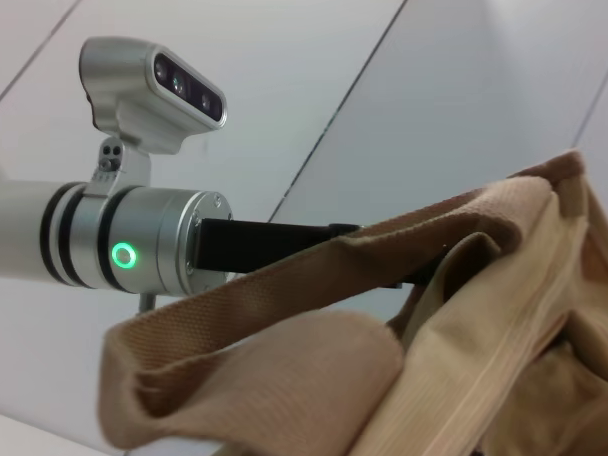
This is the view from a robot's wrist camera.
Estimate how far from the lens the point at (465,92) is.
849 mm

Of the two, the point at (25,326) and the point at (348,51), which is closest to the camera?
the point at (25,326)

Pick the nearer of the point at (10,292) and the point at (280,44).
the point at (10,292)

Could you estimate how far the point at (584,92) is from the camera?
729 mm

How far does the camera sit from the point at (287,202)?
965 mm

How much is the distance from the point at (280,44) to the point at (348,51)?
131 mm

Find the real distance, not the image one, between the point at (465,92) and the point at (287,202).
315 mm

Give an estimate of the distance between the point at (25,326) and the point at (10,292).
50 mm

